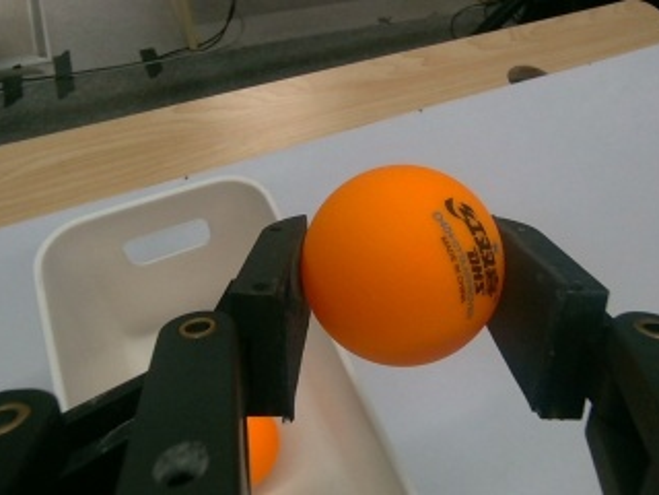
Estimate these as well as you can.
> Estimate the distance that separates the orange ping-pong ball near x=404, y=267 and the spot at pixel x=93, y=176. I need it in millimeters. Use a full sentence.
The vector from the orange ping-pong ball near x=404, y=267 to the spot at pixel x=93, y=176 has a length of 348 mm.
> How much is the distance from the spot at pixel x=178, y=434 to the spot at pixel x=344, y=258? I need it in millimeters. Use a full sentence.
The direct distance between the spot at pixel x=178, y=434 and the spot at pixel x=344, y=258 works out to 43 mm.
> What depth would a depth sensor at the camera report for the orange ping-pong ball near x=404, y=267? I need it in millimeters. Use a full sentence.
The camera is separated from the orange ping-pong ball near x=404, y=267 by 81 mm.
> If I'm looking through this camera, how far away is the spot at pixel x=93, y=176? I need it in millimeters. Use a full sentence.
From the viewpoint of this photo, the spot at pixel x=93, y=176 is 359 mm away.
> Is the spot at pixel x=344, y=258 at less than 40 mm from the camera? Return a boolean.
False
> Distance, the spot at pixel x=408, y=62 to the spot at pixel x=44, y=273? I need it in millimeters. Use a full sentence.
The vector from the spot at pixel x=408, y=62 to the spot at pixel x=44, y=273 has a length of 388 mm.
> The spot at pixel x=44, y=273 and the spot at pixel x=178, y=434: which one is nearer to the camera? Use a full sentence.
In the comparison between the spot at pixel x=44, y=273 and the spot at pixel x=178, y=434, the closer to the camera is the spot at pixel x=178, y=434.
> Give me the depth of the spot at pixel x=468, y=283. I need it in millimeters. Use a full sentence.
Measured from the camera, the spot at pixel x=468, y=283 is 82 mm away.
